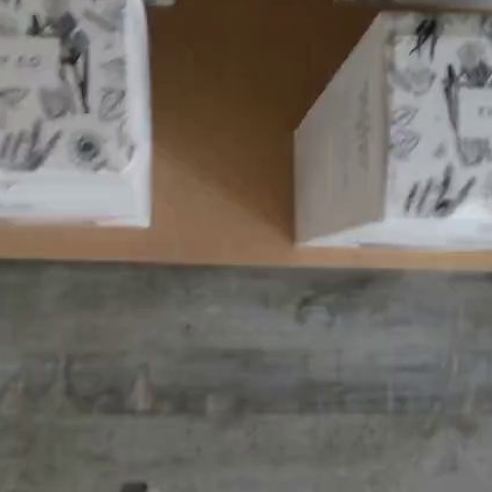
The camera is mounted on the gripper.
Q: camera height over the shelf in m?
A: approx. 0.391 m
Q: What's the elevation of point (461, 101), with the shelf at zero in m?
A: approx. 0.186 m
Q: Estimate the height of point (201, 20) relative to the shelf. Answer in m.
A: approx. 0.000 m
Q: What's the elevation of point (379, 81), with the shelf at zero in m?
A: approx. 0.181 m
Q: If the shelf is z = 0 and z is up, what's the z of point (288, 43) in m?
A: approx. 0.000 m
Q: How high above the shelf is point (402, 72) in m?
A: approx. 0.186 m
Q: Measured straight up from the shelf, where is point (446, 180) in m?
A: approx. 0.185 m
